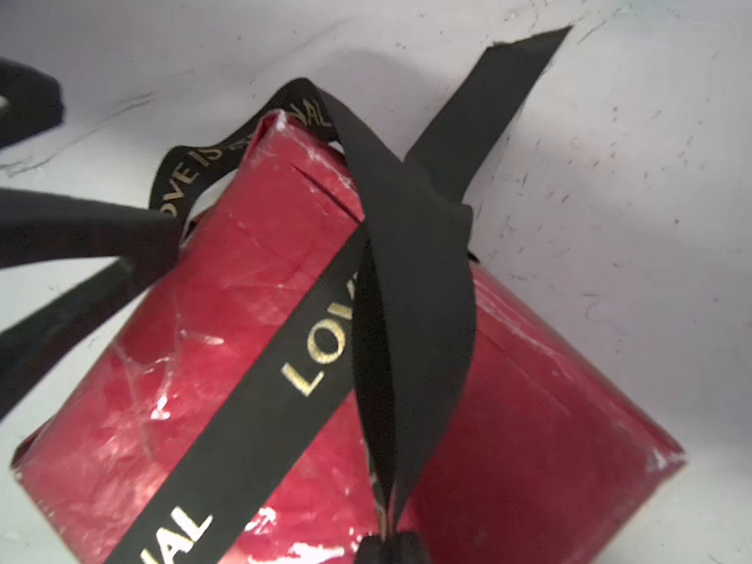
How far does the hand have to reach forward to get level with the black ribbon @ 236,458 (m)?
The gripper's remaining advance to be level with the black ribbon @ 236,458 is 0.030 meters.
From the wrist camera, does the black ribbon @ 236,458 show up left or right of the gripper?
To bring the tool in line with the black ribbon @ 236,458, nudge it left.
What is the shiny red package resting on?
The red package is resting on a pale, scuffed surface.
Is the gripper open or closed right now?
I can't tell for certain, because the gripper's jaws aren't clearly visible in this view.
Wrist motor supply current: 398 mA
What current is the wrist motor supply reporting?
398 mA
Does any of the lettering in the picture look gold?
Yes, it does.
